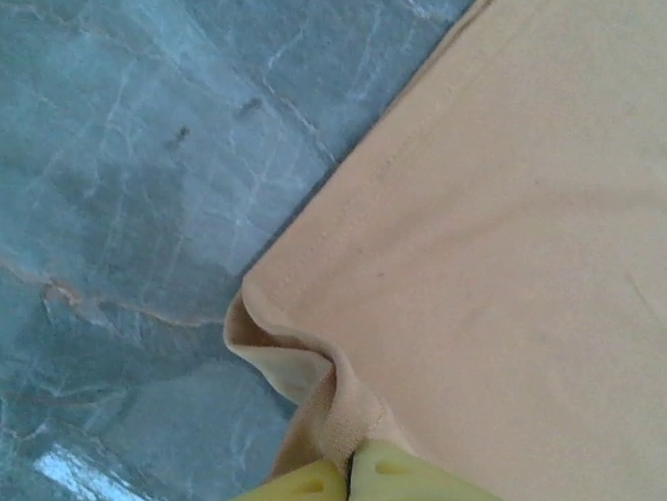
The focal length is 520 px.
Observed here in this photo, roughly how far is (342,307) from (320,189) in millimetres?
40

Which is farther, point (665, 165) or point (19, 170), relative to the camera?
point (665, 165)

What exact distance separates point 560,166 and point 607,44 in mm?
53

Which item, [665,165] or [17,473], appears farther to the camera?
[665,165]

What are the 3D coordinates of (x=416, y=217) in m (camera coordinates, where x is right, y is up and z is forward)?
(0.029, 0.012, 0.185)

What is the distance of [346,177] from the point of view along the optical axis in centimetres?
17.5

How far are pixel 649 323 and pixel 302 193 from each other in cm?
17.3

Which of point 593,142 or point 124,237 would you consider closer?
point 124,237

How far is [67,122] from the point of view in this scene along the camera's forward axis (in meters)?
0.146

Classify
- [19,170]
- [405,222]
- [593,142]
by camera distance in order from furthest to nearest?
[593,142]
[405,222]
[19,170]

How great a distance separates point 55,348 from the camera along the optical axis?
0.149 metres

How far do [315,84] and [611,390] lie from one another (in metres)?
0.182

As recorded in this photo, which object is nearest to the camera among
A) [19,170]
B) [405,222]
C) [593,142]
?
[19,170]

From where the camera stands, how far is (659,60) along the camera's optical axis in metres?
0.220

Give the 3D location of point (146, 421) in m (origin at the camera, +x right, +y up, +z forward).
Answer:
(-0.058, -0.053, 0.159)

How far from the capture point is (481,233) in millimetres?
196

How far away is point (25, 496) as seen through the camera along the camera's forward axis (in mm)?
149

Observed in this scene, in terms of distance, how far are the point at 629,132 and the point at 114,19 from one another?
19.7 centimetres

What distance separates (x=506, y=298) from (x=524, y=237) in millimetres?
25

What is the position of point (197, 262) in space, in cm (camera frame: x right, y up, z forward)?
(-4.2, -0.4, 16.1)

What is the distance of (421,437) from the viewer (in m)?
0.194

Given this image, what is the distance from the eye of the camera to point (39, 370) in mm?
148

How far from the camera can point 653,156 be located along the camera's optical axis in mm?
224
